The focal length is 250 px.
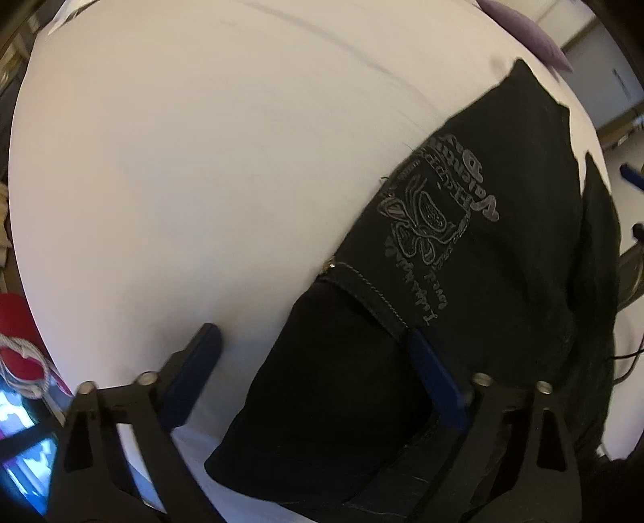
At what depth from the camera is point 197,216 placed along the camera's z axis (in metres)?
0.15

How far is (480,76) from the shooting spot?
0.800 feet

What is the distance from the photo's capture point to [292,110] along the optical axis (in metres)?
0.18

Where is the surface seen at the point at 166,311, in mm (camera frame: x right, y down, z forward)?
(-100, 35, 139)

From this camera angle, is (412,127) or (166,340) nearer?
(166,340)

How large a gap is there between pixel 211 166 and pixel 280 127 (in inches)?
2.41

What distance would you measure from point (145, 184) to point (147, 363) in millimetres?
132

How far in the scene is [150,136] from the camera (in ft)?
0.51

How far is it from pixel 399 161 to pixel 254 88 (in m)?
0.14

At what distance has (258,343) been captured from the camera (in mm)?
145

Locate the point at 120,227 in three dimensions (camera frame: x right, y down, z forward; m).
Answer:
(-0.150, -0.024, 0.142)

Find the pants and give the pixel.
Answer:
(463, 250)

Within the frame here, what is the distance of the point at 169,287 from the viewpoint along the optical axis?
0.465 ft

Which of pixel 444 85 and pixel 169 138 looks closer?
pixel 169 138

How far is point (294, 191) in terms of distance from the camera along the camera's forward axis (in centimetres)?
16.4

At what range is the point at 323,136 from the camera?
0.17 meters
